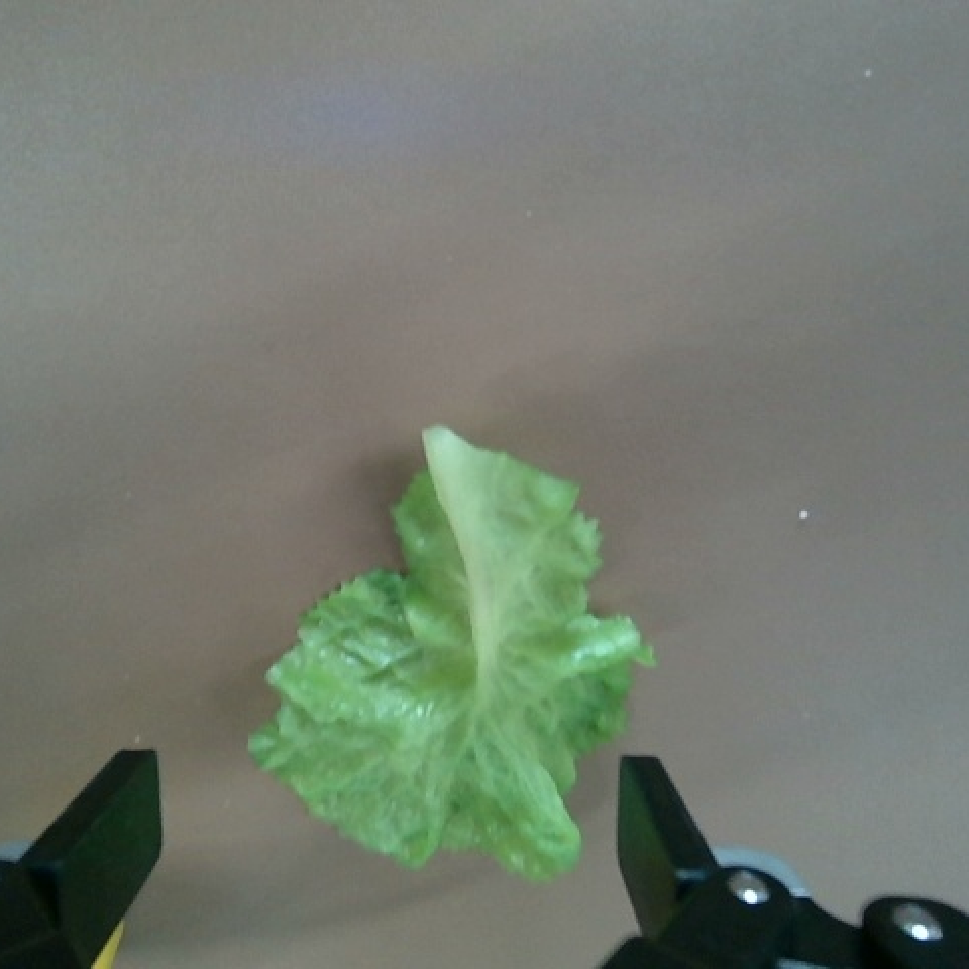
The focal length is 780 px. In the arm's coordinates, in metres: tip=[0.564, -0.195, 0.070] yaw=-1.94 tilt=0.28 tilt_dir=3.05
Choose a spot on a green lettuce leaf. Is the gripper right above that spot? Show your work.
Green lettuce leaf: at (449, 687)
Going straight down, the gripper lands at: (388, 604)
Offset right in the image ≈ 0.016 m
Offset up in the image ≈ -0.023 m
Image right, in the arm's axes = (cos(yaw), sin(yaw)) = (cos(-1.94), sin(-1.94)) = (-0.361, -0.933)
Image up, in the arm's axes = (-sin(yaw), cos(yaw)) = (0.933, -0.361)
Move = offset right · image right + offset up · image up = 0.016 · (-0.361, -0.933) + (-0.023) · (0.933, -0.361) = (-0.027, -0.007) m
Goal = tip + move = (0.564, -0.195) + (-0.027, -0.007) = (0.537, -0.202) m
Length of the move = √((-0.027)² + (-0.007)²) = 0.028 m
Lined up (within 0.02 m)? 0.028 ≥ 0.02, so no
